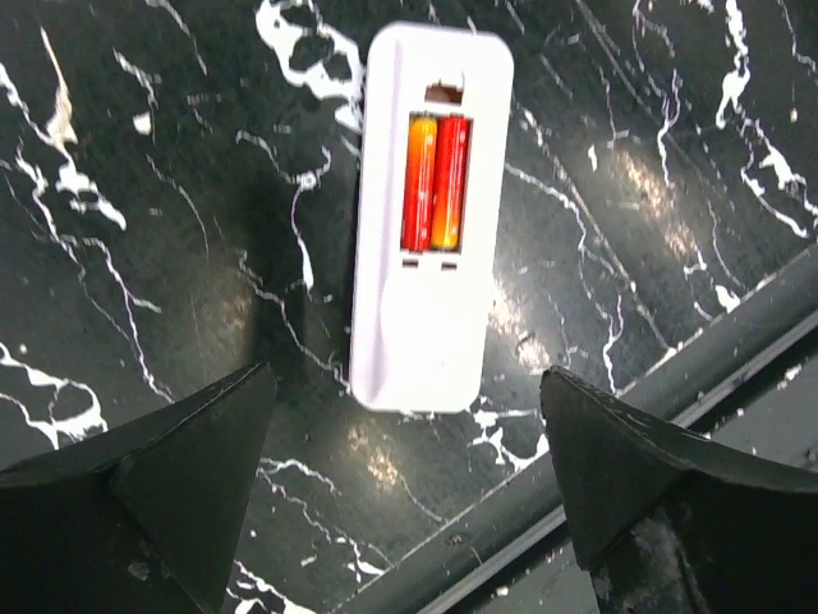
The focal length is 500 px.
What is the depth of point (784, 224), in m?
0.208
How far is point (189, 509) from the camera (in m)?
0.095
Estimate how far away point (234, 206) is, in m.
0.178
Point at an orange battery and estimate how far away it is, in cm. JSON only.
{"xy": [416, 236], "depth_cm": 16.9}
